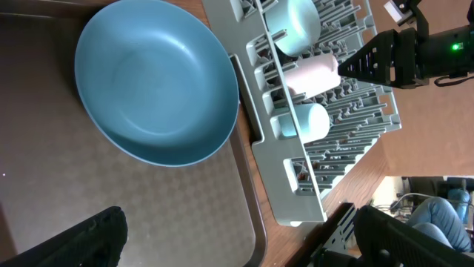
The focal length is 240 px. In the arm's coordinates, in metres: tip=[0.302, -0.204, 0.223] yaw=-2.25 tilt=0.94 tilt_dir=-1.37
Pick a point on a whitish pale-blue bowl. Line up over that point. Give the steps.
Whitish pale-blue bowl: at (157, 81)
Where the gripper would land: (100, 196)
Offset right in the image: about 0.050 m
Offset up in the image: about 0.150 m
Image right, in the arm's axes = (cos(yaw), sin(yaw)) = (cos(-2.25), sin(-2.25)) = (-0.628, -0.778)
Image up, in the arm's axes = (-sin(yaw), cos(yaw)) = (0.778, -0.628)
Move = offset right * image right + offset up * image up = 0.050 * (-0.628, -0.778) + 0.150 * (0.778, -0.628) = (0.085, -0.133) m
New position = tip + move = (0.302, -0.204) + (0.085, -0.133) = (0.387, -0.337) m
Length of the move = sqrt(0.085^2 + (-0.133)^2) = 0.158 m
Lined up to begin with (within 0.02 m)? 0.158 >= 0.02, so no
